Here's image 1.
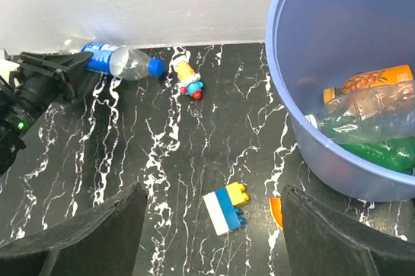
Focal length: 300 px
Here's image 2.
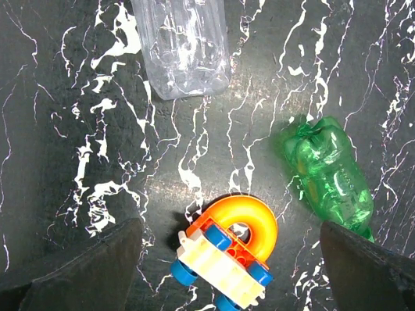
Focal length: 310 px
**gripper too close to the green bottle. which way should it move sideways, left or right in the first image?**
left

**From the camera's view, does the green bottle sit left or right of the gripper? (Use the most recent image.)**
right

